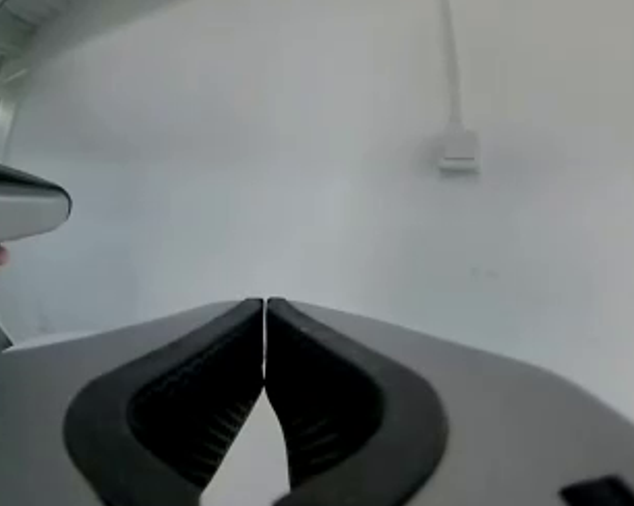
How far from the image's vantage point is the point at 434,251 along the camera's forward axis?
2.349 ft

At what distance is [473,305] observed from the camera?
0.695 meters

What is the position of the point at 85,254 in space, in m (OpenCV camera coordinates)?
(-0.990, 0.061, 1.183)

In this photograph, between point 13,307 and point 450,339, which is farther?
point 13,307

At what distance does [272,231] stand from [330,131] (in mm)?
309

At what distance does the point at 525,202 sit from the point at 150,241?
1.106 meters

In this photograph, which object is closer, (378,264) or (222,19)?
(378,264)

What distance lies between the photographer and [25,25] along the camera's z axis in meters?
1.611

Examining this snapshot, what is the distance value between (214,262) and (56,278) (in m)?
1.032

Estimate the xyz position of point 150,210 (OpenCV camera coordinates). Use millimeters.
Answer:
(-590, -127, 1024)

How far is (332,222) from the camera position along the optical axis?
0.794 meters

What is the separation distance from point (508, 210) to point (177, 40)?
1267 millimetres

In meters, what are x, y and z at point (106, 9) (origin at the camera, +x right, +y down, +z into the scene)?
(-1.213, -1.342, 1.189)

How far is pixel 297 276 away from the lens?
0.833 meters

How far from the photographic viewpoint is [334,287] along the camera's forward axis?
0.800 meters

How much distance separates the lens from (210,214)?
925mm

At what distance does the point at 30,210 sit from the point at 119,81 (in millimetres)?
1426

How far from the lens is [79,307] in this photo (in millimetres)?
1209

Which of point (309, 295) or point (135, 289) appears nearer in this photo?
point (309, 295)

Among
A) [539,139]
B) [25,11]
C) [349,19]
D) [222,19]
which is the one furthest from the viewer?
[25,11]

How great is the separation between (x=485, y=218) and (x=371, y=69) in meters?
0.462

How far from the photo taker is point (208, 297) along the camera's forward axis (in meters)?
0.938

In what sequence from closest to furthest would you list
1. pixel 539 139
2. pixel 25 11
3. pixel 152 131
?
pixel 539 139, pixel 152 131, pixel 25 11
